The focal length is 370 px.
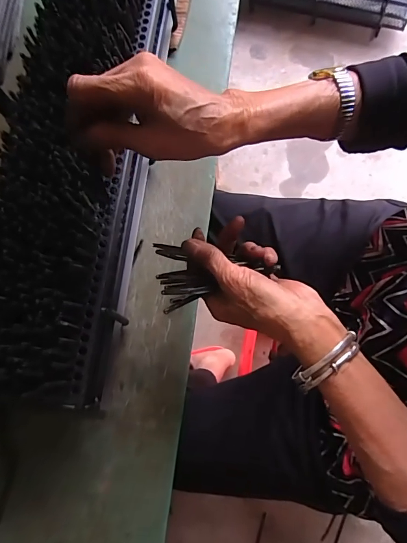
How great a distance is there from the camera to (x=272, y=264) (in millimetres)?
340

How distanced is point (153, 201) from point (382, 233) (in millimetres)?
289

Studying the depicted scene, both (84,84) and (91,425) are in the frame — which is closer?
(84,84)

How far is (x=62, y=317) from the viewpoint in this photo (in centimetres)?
33.1

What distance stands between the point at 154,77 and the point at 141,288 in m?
0.259

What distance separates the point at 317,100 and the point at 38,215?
0.273 metres

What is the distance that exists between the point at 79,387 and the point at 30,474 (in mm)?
144

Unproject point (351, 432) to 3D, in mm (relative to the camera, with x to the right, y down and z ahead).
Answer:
(114, 123, 281)

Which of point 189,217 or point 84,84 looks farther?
point 189,217

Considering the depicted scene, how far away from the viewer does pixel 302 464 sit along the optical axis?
42.6cm

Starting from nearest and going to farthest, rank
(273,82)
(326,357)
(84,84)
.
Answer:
(84,84) < (326,357) < (273,82)

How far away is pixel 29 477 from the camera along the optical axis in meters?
0.407

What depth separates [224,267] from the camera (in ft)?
1.059

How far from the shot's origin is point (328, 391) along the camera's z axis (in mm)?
282

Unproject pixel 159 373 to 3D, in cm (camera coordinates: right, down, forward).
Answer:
(-5.0, 11.7, 42.9)

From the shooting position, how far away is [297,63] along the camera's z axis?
4.180 feet

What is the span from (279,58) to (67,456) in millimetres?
1364

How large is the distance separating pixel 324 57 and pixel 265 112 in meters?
1.233

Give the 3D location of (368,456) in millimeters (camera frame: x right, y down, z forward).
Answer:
(125, 140, 276)

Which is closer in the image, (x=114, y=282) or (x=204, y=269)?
(x=204, y=269)

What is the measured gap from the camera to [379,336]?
35.5 cm

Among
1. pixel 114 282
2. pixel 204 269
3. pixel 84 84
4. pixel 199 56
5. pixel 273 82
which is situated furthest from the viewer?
pixel 273 82

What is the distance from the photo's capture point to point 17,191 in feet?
1.175
